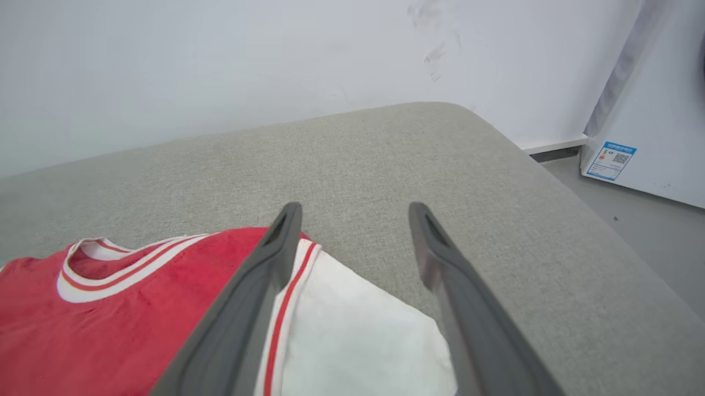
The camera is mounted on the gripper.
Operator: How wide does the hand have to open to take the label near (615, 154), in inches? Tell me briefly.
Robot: For the label near (615, 154), the width is 3.1 inches.
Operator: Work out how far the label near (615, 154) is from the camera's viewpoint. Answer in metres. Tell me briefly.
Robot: The label near (615, 154) sits 0.691 metres from the camera.
